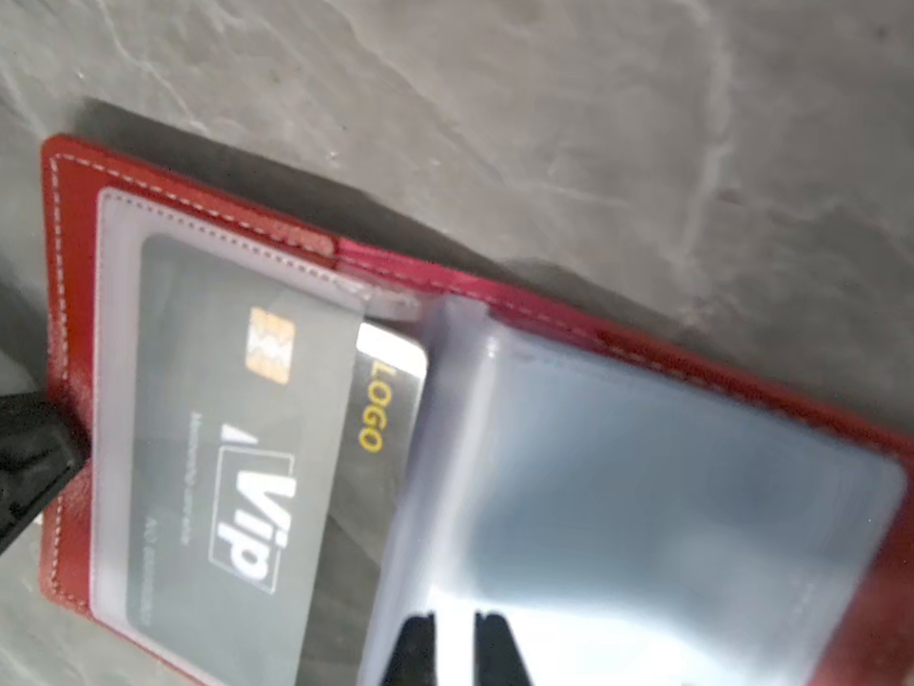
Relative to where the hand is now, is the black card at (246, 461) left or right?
Left
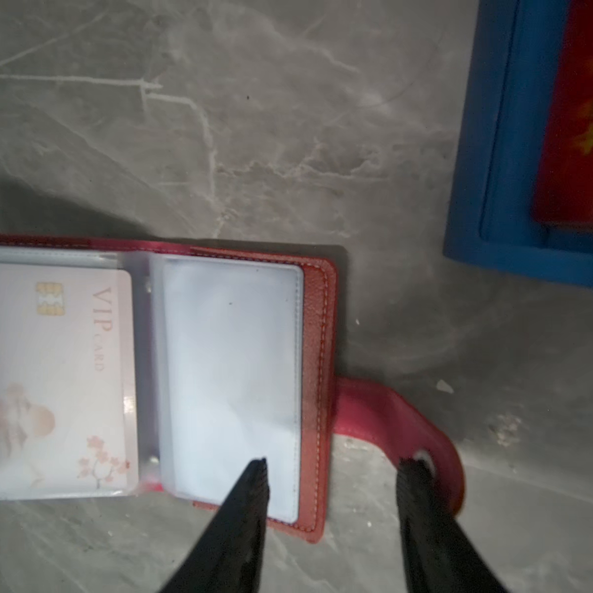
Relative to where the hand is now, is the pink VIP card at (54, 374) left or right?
Left
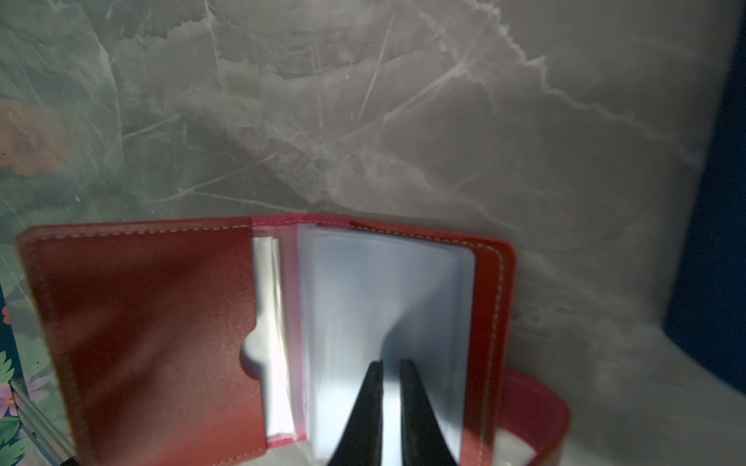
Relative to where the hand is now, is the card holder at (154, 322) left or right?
Left
